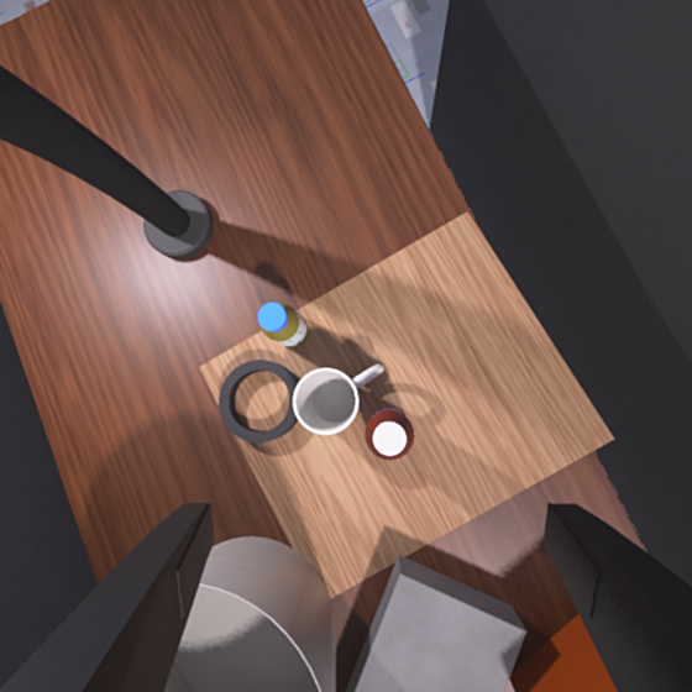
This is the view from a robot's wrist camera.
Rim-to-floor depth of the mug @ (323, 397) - 8.2 centimeters
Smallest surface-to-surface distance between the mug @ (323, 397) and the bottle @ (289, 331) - 4.9 centimeters
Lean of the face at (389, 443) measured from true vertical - 90 degrees
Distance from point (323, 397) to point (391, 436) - 17.4 centimeters
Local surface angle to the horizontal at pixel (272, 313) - 0 degrees
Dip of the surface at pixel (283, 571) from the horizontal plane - 84 degrees
